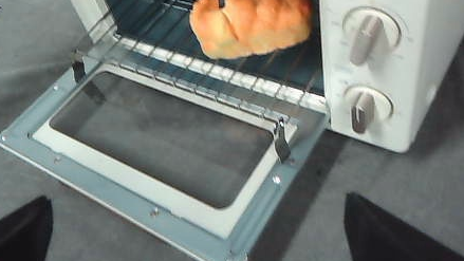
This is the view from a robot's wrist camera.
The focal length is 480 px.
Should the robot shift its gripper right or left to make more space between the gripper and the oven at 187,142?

Right.

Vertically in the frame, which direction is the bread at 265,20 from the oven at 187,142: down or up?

Up.

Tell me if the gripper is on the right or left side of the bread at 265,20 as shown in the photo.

Left.

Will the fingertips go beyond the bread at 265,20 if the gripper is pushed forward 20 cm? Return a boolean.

False

